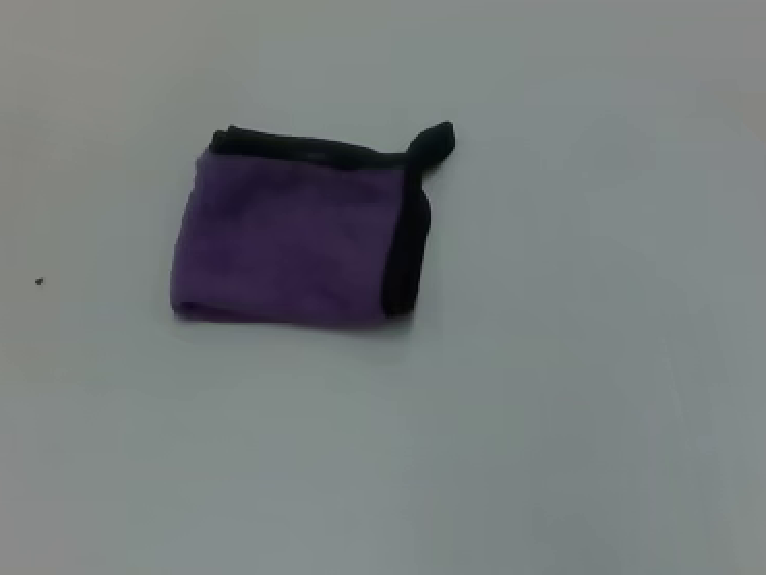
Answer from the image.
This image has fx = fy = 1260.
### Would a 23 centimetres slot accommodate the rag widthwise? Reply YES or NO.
YES

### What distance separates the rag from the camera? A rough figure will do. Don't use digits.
fifty-seven centimetres

